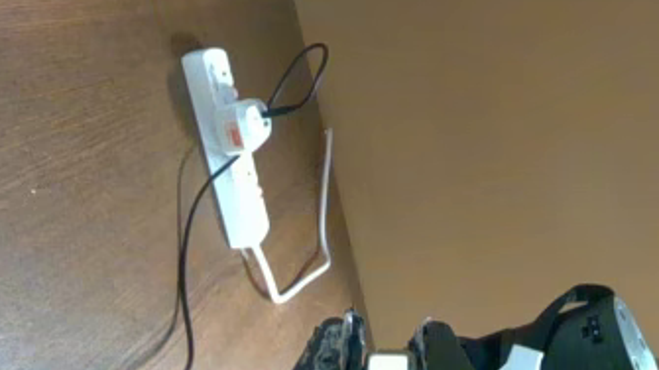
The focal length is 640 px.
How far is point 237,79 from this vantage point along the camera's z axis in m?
0.75

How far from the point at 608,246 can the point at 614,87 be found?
0.25m

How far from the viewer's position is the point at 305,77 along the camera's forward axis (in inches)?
39.35

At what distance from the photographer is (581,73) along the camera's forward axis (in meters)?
0.91

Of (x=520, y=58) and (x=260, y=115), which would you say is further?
(x=520, y=58)

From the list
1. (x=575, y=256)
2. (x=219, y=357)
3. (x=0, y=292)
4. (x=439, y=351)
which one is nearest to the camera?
(x=439, y=351)

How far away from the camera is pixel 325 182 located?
1013mm

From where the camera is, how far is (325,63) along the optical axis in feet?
3.35

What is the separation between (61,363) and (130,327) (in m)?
0.08

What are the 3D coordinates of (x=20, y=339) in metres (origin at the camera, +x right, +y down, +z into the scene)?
(-0.181, 0.090, 0.408)

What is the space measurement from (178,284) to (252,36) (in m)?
0.36

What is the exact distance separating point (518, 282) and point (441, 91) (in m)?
0.34

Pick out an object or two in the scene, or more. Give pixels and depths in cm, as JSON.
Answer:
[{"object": "socket", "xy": [215, 148], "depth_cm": 65.0}, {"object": "brown board", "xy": [595, 69], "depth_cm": 89.8}]

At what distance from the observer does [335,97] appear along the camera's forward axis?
3.393ft

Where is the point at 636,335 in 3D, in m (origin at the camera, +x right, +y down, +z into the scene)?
(0.143, 0.070, 0.291)

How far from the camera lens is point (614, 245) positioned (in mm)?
968

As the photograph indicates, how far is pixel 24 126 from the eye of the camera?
431 millimetres

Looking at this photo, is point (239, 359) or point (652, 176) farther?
point (652, 176)
